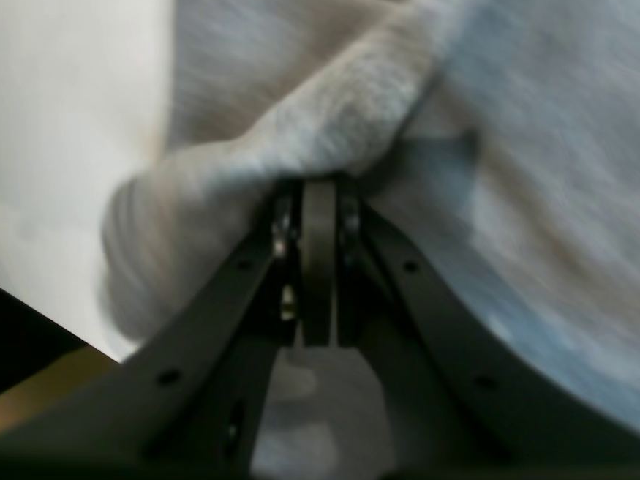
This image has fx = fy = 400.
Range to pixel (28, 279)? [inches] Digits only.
11.9
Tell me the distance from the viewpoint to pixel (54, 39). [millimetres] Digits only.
221
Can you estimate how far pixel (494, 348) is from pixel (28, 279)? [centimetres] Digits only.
34.4
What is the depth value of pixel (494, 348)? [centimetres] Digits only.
6.3
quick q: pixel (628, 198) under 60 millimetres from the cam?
no
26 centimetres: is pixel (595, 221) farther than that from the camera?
no
